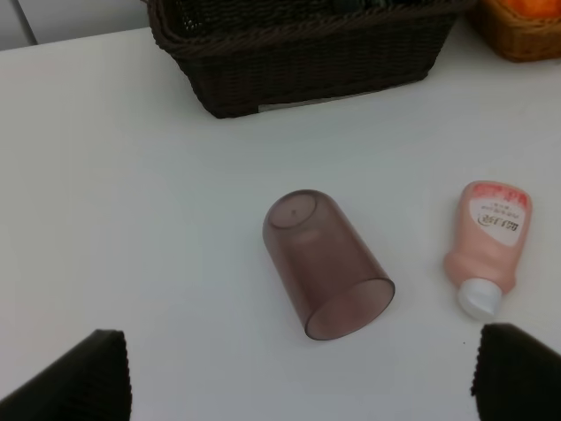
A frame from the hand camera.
Where in the image can you see the cup?
Answer:
(326,264)
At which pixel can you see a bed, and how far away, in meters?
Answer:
There isn't a bed in this view.
What's the spatial distance between the spot at pixel (55,145) and the spot at pixel (16,72)? (Unit: meters)
Answer:
~0.129 m.
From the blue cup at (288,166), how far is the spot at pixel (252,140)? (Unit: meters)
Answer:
I can't spot any blue cup.
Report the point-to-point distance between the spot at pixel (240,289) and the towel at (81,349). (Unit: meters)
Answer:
I can't tell, because I don't see any towel.
Estimate how far from the lens the spot at pixel (12,169) is. (Unit: meters)
Answer:
~0.471 m.
